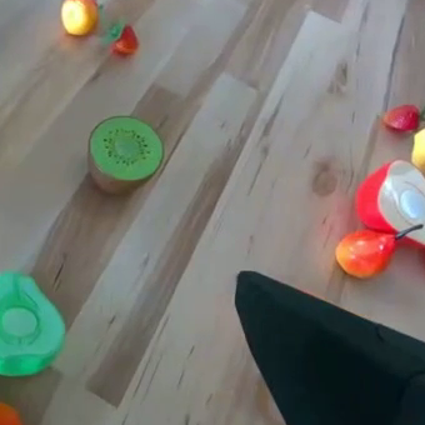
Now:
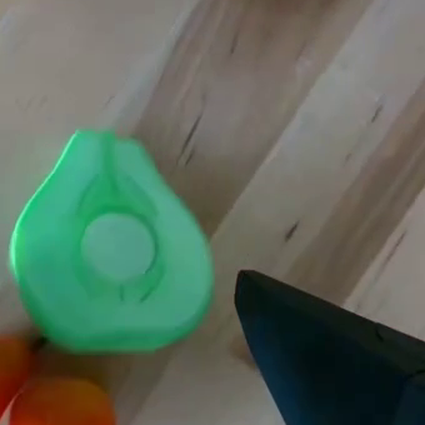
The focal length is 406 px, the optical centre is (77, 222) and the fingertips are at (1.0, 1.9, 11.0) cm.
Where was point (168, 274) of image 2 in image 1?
[43, 333]
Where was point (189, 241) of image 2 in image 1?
[54, 320]
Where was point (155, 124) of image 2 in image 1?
[41, 269]
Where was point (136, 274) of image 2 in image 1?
[27, 333]
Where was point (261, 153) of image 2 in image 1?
[93, 282]
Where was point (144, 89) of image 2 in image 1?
[35, 253]
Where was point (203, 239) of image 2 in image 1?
[62, 320]
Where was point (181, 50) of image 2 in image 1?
[53, 234]
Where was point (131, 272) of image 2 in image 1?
[25, 332]
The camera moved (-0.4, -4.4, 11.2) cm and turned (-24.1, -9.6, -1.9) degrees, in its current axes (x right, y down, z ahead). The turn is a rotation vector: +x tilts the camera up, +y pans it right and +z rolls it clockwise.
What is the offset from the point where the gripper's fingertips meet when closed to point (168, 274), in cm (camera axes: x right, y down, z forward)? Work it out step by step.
Match in image 1: (43, 333)
Lens distortion: small
With the camera's turn undone = (43, 333) rotated by (24.1, 9.6, 1.9) degrees = (111, 159)
Disparity in y = 159 - 274 = -115 px
Pixels from centre = 159 - 222 = -63 px
Depth = (focal length * move down - pixels from centre * move ahead) / disparity = (406 * (-4.4) - (-63) * 11.2) / (-115) = (-1786.4 - (-705.6)) / (-115) = -1080.8 / (-115) = 9.4 cm
Right of the camera = (x - centre x) * depth / focal length = (168 - 77) * 9.4 / 406 = 2.1 cm
Down from the camera = (y - centre y) * depth / focal length = (274 - 222) * 9.4 / 406 = 1.2 cm
From the fingertips = (right, down, depth) - fingertips = (2.1, 1.2, 9.4) - (1.0, 1.9, 11.0) = (1.1, -0.7, -1.6) cm
Would closing now pinch that exact spot? maybe
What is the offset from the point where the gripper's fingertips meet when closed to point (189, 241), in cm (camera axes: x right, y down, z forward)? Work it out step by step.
Match in image 1: (54, 320)
Lens distortion: small
With the camera's turn undone = (54, 320) rotated by (24.1, 9.6, 1.9) degrees = (123, 147)
Disparity in y = 147 - 241 = -94 px
Pixels from centre = 147 - 222 = -75 px
Depth = (focal length * move down - pixels from centre * move ahead) / disparity = (406 * (-4.4) - (-75) * 11.2) / (-94) = (-1786.4 - (-840)) / (-94) = -946.4 / (-94) = 10.1 cm
Right of the camera = (x - centre x) * depth / focal length = (189 - 77) * 10.1 / 406 = 2.8 cm
Down from the camera = (y - centre y) * depth / focal length = (241 - 222) * 10.1 / 406 = 0.5 cm
From the fingertips = (right, down, depth) - fingertips = (2.8, 0.5, 10.1) - (1.0, 1.9, 11.0) = (1.8, -1.4, -0.9) cm
Would closing now pinch that exact spot? maybe
